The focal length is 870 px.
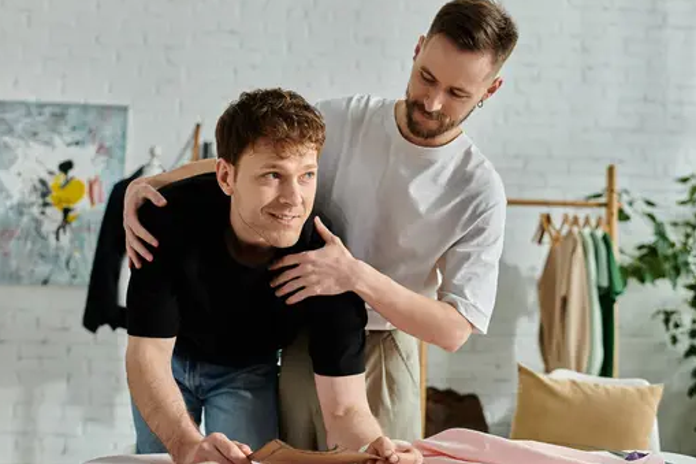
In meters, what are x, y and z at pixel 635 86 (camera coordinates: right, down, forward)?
(1.56, -0.79, 4.77)

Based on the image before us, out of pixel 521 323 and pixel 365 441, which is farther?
pixel 521 323

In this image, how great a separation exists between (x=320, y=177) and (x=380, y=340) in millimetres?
461

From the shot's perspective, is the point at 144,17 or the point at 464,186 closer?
the point at 464,186

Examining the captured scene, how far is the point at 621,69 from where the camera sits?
15.6ft

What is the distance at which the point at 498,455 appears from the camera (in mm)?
1715

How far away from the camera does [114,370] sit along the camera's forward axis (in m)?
4.53

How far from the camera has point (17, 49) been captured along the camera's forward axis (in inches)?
180

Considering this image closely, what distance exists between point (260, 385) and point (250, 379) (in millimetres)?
28

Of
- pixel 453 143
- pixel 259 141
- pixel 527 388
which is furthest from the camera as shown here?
pixel 527 388

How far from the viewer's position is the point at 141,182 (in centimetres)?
200

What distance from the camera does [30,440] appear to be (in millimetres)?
4538

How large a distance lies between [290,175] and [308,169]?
5 centimetres

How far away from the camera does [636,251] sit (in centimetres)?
474

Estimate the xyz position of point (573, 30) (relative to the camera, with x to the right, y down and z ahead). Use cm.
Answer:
(122, -108, 473)

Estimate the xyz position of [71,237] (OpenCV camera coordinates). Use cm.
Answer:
(-144, 3, 453)

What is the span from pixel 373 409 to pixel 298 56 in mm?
2767

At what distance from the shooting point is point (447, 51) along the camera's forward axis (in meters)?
1.97

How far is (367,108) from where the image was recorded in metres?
2.26

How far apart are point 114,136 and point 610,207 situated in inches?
101

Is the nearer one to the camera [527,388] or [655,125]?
[527,388]

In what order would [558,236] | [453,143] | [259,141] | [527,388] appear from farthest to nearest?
[558,236] > [527,388] > [453,143] > [259,141]

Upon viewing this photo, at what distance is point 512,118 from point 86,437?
2820 mm
